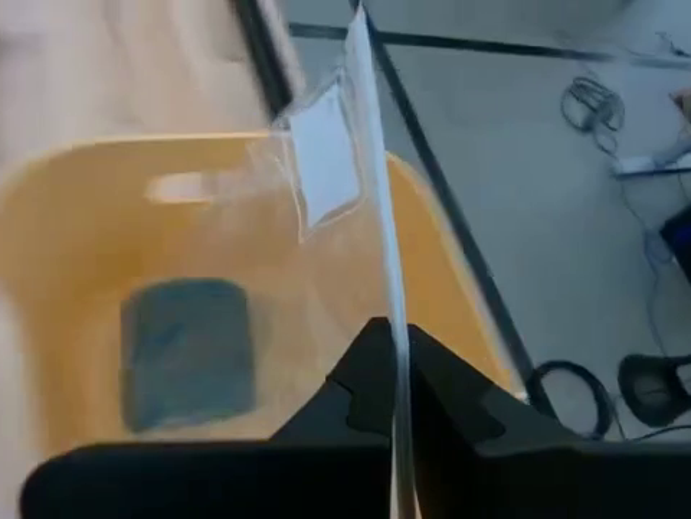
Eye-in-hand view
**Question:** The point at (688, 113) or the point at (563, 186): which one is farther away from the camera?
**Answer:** point at (688, 113)

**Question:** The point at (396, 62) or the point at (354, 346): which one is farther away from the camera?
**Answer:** point at (396, 62)

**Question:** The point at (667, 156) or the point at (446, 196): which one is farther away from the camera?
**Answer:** point at (667, 156)

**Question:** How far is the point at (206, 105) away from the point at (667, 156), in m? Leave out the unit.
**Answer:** 2.60

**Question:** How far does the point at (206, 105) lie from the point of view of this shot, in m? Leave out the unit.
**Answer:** 0.36

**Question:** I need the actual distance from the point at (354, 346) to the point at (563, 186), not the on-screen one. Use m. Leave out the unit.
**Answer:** 2.11

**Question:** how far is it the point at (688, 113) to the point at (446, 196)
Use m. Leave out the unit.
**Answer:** 2.01

